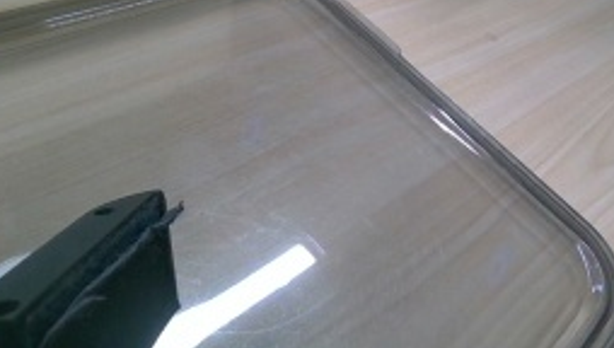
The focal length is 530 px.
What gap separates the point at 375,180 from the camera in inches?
7.03

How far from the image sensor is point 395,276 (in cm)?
15.6

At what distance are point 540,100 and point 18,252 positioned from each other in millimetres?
206

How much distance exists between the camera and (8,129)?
161mm

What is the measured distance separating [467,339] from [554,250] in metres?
0.053

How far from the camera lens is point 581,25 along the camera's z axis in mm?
277

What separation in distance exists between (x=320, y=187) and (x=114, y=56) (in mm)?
85

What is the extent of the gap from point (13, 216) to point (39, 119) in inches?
1.35

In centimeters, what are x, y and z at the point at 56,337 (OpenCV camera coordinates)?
(-2.9, 1.9, 6.4)

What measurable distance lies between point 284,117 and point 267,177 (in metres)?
0.028

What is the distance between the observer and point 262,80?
0.196 m

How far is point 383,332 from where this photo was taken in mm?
145

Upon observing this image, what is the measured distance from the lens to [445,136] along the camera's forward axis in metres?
0.199

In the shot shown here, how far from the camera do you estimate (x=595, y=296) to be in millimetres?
166

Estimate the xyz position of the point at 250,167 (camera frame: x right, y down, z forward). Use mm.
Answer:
(-18, -2, 171)

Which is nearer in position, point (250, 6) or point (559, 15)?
point (250, 6)

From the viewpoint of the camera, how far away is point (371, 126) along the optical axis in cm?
19.3

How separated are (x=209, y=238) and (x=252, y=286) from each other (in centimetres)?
1.9

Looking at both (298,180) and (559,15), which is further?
(559,15)

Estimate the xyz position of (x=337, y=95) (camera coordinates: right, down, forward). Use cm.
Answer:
(1.2, -3.0, 20.0)

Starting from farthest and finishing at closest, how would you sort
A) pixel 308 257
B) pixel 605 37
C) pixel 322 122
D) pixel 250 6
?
pixel 605 37
pixel 250 6
pixel 322 122
pixel 308 257

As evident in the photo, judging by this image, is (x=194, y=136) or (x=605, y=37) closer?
(x=194, y=136)

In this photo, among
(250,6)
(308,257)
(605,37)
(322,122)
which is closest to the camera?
(308,257)
